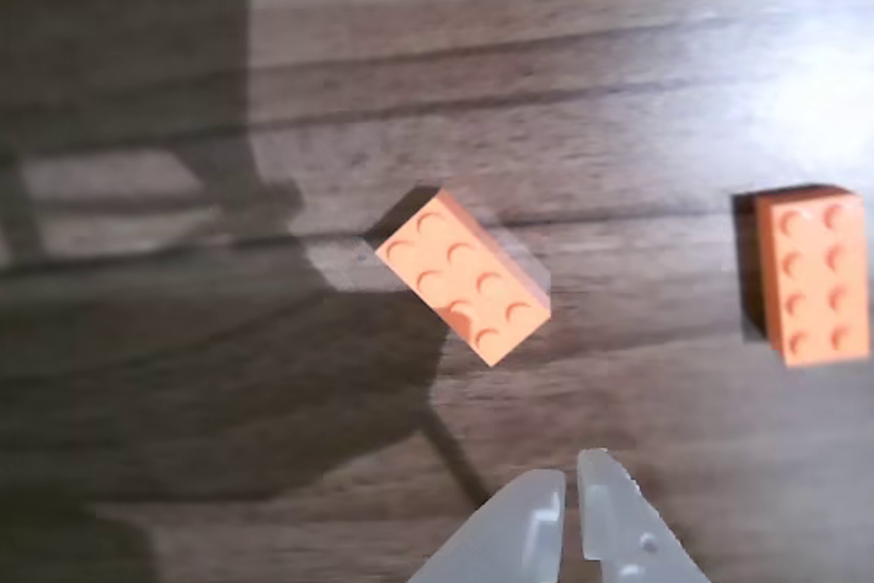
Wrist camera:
[request] How far from the straight block seen at (810, 272) is the slanted block seen at (462, 276)?
[reply] 0.064 meters
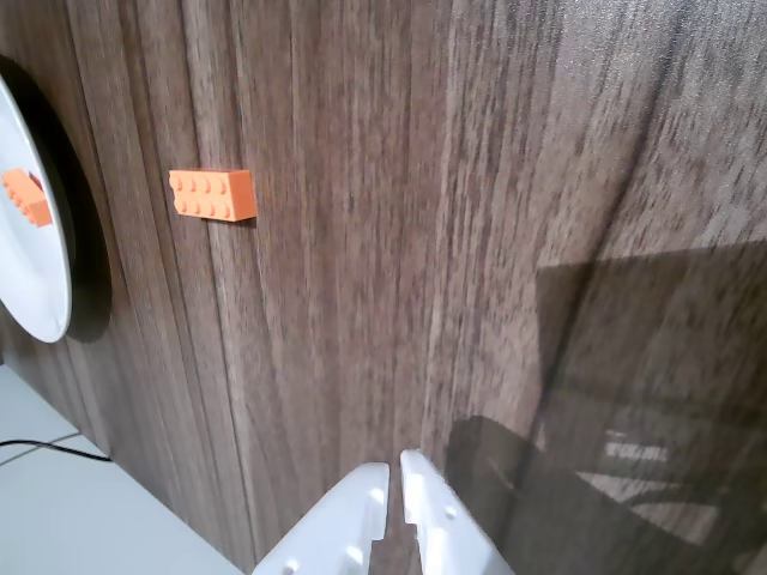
[request] How far from the plate seen at (31, 258) is the lego block seen at (213, 193)?
[reply] 0.252 meters
